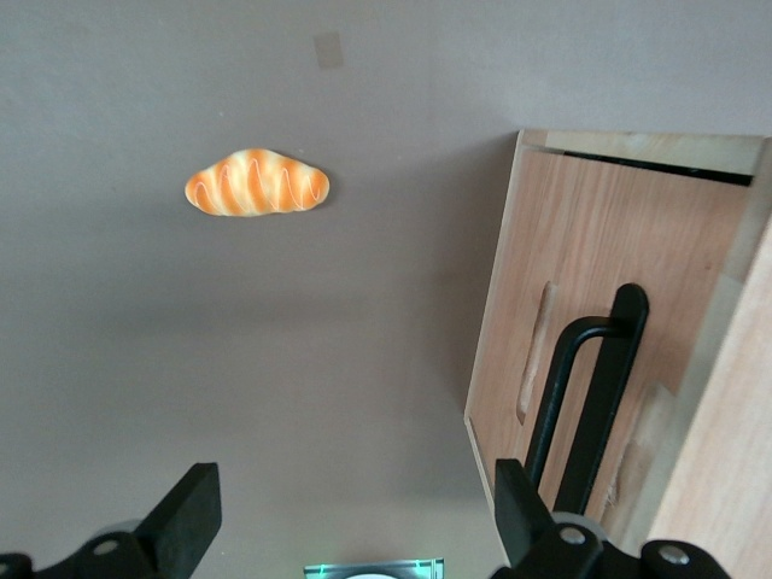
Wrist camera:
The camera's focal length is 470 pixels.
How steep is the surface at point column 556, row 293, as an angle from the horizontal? 89°
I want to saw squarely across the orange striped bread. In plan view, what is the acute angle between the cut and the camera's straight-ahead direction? 0°
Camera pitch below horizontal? 71°
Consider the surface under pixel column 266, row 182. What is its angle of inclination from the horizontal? 11°
